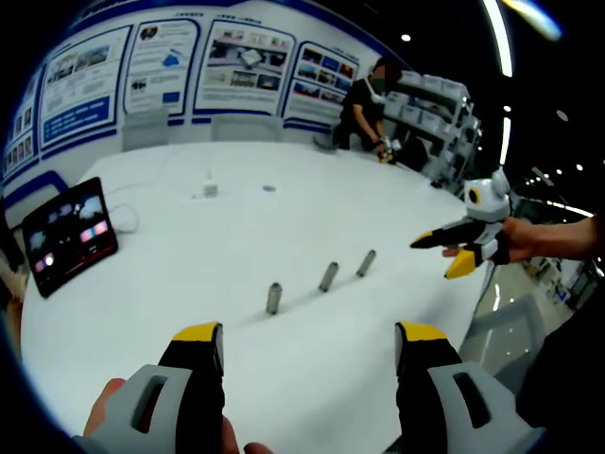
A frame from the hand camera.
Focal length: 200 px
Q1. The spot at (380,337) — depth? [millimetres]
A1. 253 mm

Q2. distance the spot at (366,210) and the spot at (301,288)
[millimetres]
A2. 381 mm

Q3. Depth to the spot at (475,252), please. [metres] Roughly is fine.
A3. 0.18 m

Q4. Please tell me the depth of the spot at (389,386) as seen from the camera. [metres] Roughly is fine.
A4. 0.19 m

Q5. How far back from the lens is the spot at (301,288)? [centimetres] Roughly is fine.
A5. 30 cm

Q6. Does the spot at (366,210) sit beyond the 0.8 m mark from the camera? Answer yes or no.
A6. no

